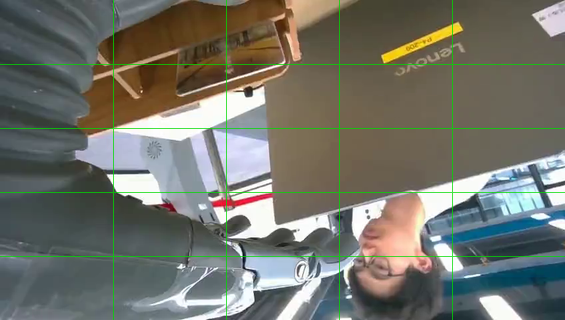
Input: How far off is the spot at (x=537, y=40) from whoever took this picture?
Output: ~23.4 cm
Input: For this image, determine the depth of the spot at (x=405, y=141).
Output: ~25.3 cm
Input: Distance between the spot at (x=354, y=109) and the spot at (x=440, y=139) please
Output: ~8.5 cm
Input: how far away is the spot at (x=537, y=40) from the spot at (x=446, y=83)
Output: ~7.2 cm
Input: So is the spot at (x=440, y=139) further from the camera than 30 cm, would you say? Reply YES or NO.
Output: NO
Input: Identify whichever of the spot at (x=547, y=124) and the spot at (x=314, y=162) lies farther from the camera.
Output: the spot at (x=314, y=162)
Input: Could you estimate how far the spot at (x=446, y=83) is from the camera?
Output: ~25.6 cm
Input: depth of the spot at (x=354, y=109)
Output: ~29.1 cm
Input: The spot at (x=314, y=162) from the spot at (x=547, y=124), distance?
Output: ~18.3 cm
